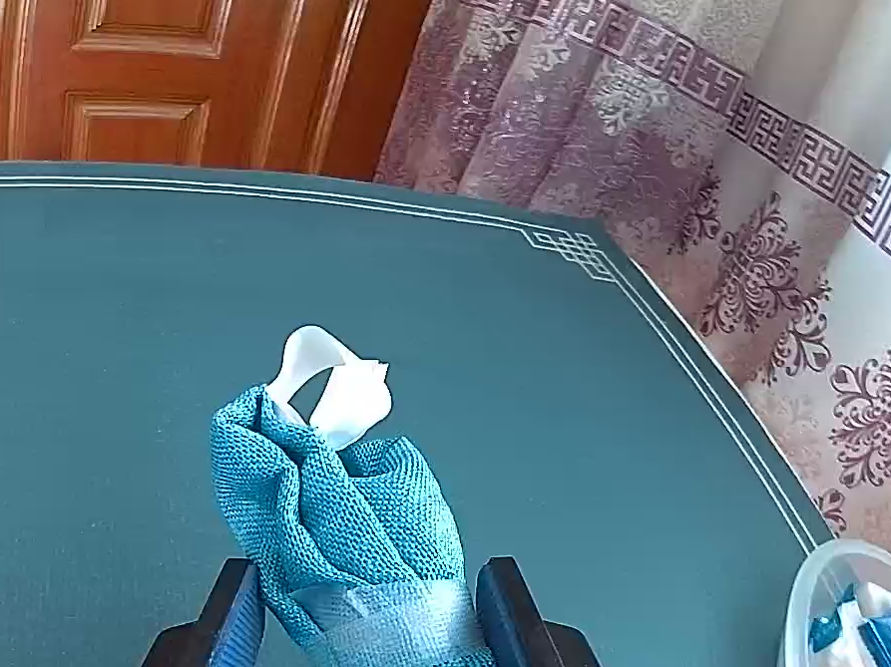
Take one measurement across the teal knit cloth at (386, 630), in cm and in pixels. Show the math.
Physical size ~ 3.0 cm
Edges: (311, 661), (469, 597)
Size in pixels = sqrt((469 - 311)**2 + (661 - 597)**2) = 170 px
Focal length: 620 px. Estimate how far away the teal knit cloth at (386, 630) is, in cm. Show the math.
Depth = focal length * physical size / size in pixels = 620 * 3.0 / 170 = 10.9 cm
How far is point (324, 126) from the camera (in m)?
0.767
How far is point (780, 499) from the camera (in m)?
0.337
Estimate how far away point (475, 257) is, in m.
0.425
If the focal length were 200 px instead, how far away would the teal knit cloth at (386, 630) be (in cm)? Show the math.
Depth = focal length * physical size / size in pixels = 200 * 3.0 / 170 = 3.5 cm
